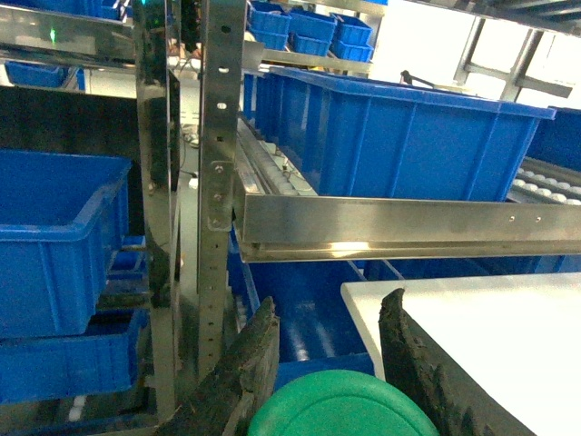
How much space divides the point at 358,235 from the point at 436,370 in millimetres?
447

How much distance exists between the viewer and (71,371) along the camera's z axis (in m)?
0.77

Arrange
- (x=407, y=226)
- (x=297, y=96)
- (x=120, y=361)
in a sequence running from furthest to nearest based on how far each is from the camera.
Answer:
(x=120, y=361), (x=297, y=96), (x=407, y=226)

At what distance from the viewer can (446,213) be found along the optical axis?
0.54 meters

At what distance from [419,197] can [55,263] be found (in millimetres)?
486

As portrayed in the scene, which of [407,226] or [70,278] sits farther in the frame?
[407,226]

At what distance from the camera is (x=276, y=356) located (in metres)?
0.09

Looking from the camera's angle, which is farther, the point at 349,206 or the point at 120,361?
the point at 120,361

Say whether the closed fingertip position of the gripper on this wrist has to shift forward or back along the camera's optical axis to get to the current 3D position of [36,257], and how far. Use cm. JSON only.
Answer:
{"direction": "forward", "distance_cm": 30.3}

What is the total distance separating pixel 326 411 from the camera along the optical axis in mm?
68

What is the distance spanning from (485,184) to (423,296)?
0.730 ft

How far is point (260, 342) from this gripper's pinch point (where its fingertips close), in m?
0.03

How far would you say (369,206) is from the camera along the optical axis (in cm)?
49.0

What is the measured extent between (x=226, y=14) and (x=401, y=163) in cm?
29.3

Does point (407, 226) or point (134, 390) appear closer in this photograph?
point (407, 226)

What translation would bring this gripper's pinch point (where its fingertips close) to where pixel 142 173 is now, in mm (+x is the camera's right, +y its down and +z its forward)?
(-201, -83, 355)

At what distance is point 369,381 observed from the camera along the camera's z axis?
73mm

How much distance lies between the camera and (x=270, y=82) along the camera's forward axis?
0.84 m

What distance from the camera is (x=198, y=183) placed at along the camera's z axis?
0.52 meters

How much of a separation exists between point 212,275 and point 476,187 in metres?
0.43

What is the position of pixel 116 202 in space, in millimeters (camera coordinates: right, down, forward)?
(-303, -33, 612)

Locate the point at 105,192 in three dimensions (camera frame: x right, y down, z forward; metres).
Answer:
(-0.286, -0.044, 0.544)

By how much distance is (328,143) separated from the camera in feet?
1.58

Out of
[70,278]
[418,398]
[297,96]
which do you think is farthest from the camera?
[297,96]

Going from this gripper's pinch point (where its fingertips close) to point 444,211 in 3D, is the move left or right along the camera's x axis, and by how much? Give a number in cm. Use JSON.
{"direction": "right", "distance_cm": 21.1}

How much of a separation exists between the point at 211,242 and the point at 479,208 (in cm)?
41.5

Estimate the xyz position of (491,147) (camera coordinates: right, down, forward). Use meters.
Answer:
(0.287, -0.108, 0.527)
